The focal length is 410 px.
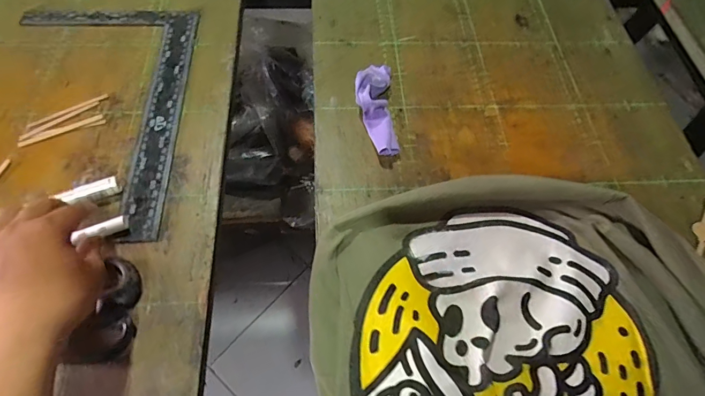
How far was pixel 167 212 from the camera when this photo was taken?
1.259 feet

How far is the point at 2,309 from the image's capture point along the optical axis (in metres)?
0.243

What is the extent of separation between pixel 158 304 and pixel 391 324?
0.631 ft

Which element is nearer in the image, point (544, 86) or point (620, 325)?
point (620, 325)

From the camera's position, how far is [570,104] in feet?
1.550

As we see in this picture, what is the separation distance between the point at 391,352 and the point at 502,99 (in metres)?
0.311

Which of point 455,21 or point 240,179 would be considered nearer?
point 455,21

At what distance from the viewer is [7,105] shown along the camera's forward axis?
0.442 m

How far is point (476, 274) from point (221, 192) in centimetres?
24.9

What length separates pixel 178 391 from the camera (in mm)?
310

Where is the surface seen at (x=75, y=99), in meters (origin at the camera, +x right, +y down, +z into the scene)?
(-0.301, -0.108, 0.451)

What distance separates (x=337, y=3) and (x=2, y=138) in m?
0.410

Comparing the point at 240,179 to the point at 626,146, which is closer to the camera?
the point at 626,146

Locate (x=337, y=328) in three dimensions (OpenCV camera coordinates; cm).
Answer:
(-1.1, 10.2, 32.1)

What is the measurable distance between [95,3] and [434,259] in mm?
531

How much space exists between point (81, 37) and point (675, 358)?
2.265 ft

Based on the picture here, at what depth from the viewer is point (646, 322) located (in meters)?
0.344

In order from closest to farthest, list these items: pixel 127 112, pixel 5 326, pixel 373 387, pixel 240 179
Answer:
pixel 5 326 → pixel 373 387 → pixel 127 112 → pixel 240 179

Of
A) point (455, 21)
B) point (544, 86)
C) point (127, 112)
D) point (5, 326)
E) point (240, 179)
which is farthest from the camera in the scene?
point (240, 179)

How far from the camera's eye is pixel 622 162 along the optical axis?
17.21 inches

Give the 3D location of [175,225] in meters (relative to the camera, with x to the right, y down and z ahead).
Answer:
(-0.162, 0.025, 0.379)

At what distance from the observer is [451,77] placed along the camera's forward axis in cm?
49.0

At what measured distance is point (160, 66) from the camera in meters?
0.475
